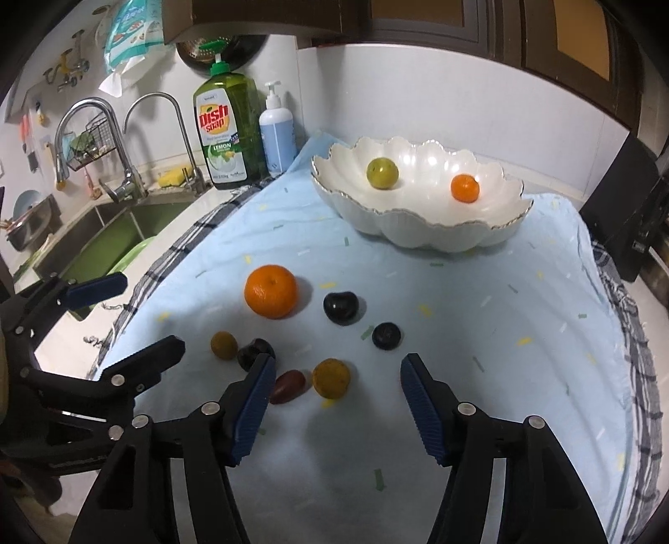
1. Of the two, the spot at (183,267) and the spot at (431,132), which is closest to the camera?
spot at (183,267)
2. Estimate the distance between the camera and the spot at (427,335). Use inches. Leave out the unit.
7.7
3. Please identify which of the spot at (136,378) and the spot at (320,165) is nearest the camera.
spot at (136,378)
